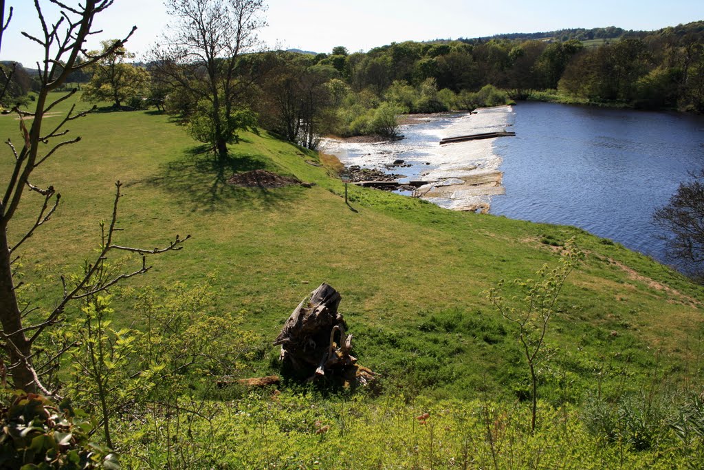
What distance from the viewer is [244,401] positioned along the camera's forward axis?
8.23 meters

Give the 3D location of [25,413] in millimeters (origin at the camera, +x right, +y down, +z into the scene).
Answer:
(-1704, 928, 2289)

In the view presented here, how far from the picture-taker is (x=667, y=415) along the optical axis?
6383 millimetres

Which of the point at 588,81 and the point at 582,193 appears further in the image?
the point at 588,81

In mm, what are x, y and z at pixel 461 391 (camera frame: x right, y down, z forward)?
(2449, 3485, 9805)

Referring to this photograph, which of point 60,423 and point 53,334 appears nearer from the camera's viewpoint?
point 60,423

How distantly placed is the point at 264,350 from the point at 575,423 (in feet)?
23.2

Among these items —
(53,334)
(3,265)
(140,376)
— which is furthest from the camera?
(140,376)

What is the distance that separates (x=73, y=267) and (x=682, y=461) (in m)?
17.1

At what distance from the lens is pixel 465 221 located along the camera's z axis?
24.2 metres

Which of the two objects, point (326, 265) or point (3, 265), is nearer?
point (3, 265)

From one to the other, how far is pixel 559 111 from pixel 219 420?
78.1 m

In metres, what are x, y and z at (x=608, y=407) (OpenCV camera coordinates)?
(4.10, 2.75, 7.04)

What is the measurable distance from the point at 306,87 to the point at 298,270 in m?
32.2

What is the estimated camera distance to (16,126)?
135 feet

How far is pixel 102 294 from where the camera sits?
5.15 m

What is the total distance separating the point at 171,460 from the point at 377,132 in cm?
5643

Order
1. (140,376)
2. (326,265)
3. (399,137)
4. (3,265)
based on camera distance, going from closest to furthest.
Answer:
(3,265) → (140,376) → (326,265) → (399,137)

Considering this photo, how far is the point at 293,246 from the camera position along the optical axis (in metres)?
18.2

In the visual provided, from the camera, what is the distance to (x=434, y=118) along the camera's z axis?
7369 centimetres

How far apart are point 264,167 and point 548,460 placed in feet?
87.1

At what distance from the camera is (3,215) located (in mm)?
3049

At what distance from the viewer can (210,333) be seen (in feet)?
25.2
